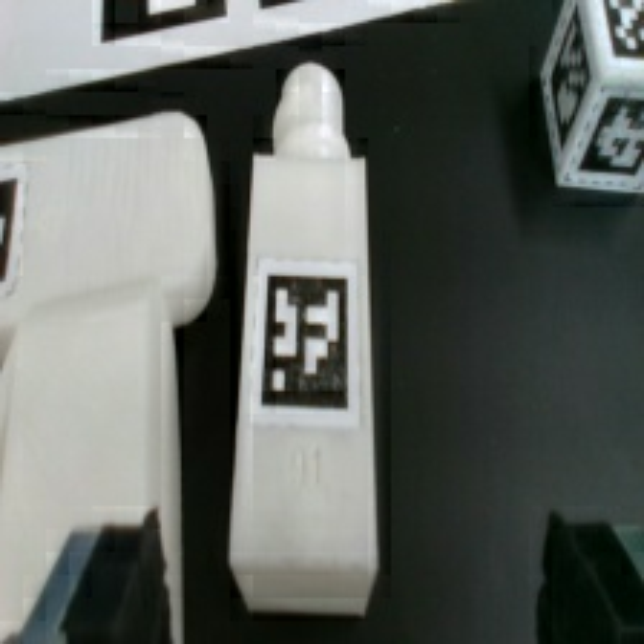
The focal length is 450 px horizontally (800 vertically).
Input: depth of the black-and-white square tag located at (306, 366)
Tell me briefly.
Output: I'd say 101 mm.
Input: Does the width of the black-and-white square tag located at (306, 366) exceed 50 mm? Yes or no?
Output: No
